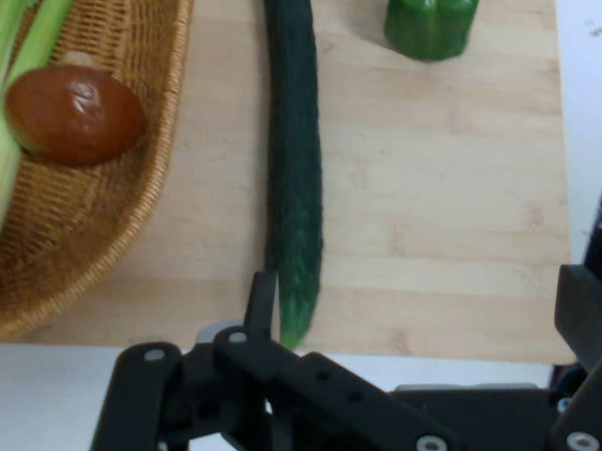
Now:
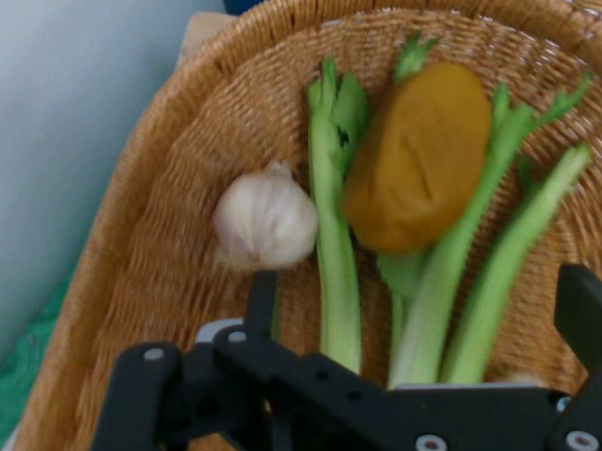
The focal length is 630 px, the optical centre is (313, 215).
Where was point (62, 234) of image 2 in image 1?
out of view
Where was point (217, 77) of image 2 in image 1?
out of view
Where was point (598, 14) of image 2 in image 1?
out of view
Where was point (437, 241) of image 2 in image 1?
out of view
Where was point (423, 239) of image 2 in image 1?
out of view
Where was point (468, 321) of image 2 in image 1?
[37, 22]
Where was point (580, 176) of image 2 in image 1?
out of view
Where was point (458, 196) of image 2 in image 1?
out of view
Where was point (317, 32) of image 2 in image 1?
out of view
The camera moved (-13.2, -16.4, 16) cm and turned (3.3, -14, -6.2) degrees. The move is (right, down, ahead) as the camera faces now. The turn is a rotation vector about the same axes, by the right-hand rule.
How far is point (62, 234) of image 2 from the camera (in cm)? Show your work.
Same point in image 1: out of view, so can't triangulate
Depth by eye ≈ 51.4 cm
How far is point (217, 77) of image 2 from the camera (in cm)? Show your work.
Same point in image 1: out of view, so can't triangulate
Depth by eye ≈ 29.3 cm
